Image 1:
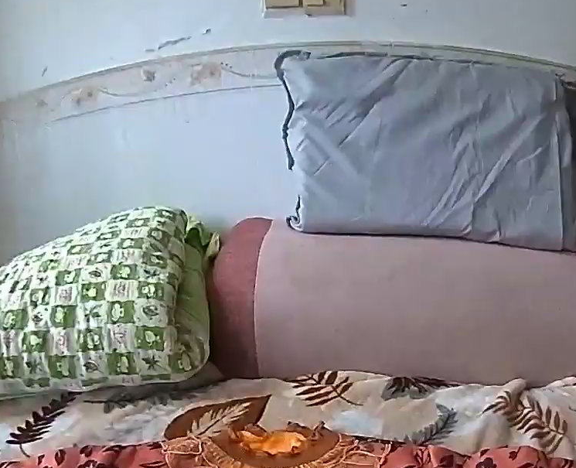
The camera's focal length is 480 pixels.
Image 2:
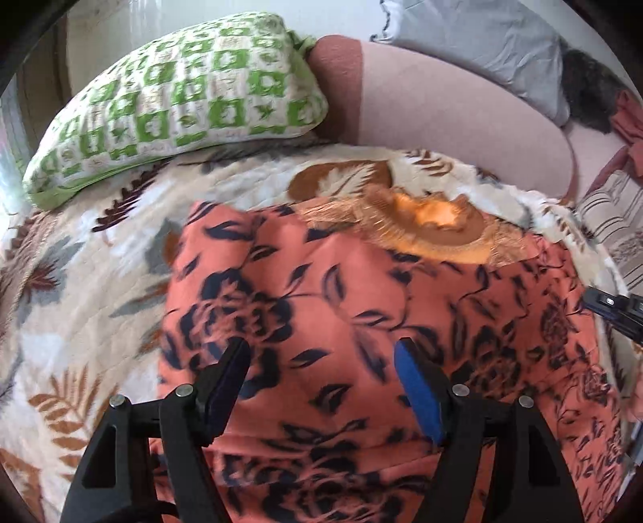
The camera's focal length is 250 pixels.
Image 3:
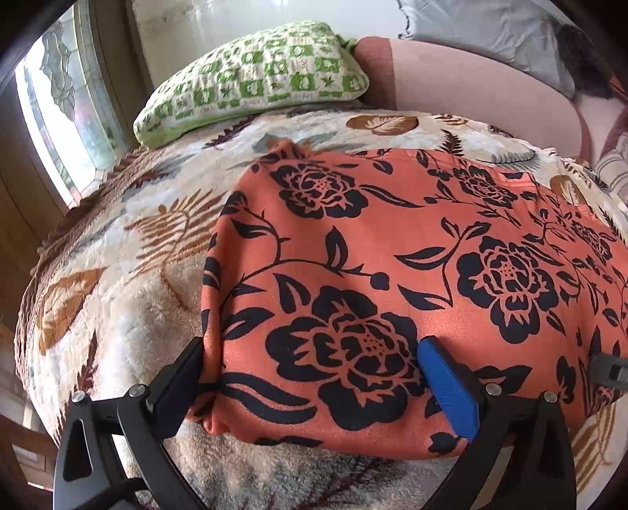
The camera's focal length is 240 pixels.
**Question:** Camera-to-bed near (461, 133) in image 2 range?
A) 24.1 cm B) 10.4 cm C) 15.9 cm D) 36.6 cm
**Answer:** D

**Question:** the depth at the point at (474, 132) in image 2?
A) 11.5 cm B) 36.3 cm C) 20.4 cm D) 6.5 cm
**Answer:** B

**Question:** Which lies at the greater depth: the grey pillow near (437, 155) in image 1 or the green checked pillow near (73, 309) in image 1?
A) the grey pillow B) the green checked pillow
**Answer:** A

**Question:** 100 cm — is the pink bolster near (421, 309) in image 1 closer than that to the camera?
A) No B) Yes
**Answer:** B

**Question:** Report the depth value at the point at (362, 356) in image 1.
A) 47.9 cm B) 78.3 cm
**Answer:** B

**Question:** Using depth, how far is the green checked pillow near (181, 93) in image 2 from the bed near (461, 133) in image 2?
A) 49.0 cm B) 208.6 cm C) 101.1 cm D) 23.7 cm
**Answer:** A

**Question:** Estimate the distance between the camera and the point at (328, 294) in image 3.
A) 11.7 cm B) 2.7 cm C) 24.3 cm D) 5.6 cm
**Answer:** A

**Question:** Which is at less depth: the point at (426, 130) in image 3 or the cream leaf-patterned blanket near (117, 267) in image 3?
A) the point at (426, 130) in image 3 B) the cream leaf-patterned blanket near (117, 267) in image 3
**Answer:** B

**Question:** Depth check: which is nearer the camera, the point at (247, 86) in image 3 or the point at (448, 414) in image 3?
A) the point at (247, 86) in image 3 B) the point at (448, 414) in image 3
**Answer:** B

